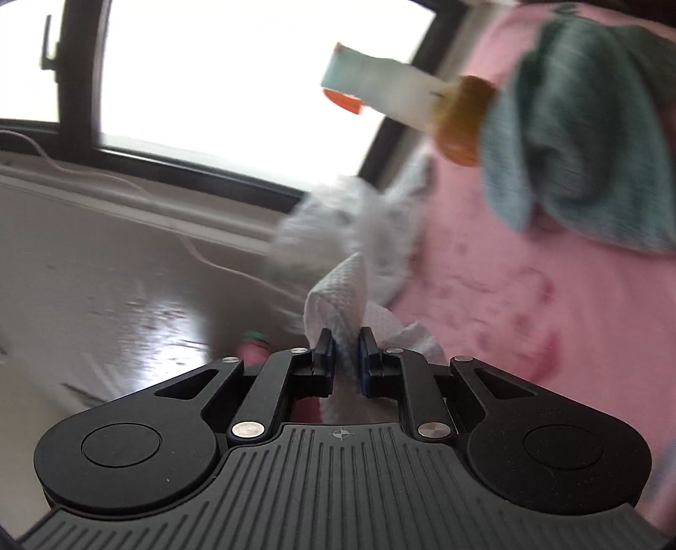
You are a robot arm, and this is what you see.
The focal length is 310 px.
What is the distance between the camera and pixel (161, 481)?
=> Maybe 0.037 m.
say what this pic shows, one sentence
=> A black gripper holds a piece of white, textured cloth or paper over a pink surface, with a grey-green towel, a bottle-like item and a window beyond.
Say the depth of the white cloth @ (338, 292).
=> The depth is 0.130 m.
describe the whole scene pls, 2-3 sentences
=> The view is tilted, with a black two-jaw gripper at the bottom pinching a white textured cloth or paper. A pink covering with darker marks runs along the right, with a crumpled grey-green towel and an amber-ended bottle-like item on it, and a clear or white plastic bag sits near the middle. At upper left are a bright dark-framed window, a thin pale cable and a shiny grey surface.
